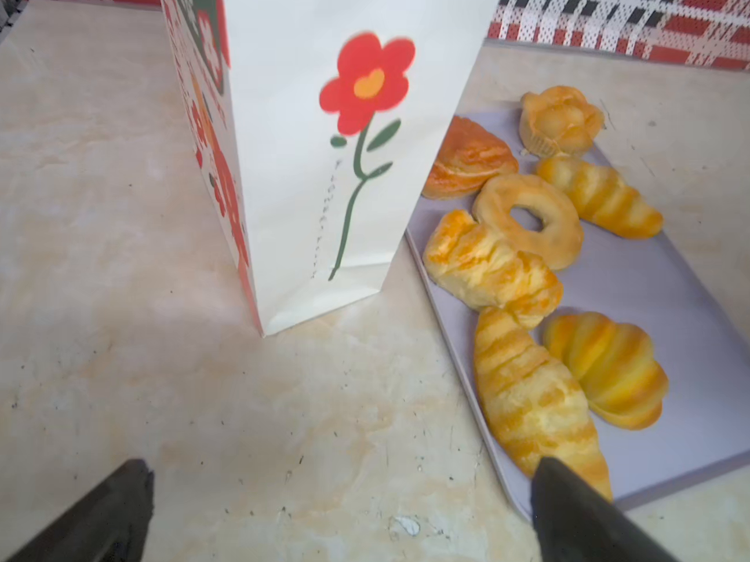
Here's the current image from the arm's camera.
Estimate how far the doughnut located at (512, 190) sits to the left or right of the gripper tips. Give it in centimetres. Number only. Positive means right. 17.1
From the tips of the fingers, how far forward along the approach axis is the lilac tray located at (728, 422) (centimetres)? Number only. 16.1
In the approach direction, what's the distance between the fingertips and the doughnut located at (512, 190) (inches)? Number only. 12.0
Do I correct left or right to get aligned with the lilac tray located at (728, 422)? right
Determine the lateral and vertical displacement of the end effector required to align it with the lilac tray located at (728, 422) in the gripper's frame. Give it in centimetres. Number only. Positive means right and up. 31.5, -16.3
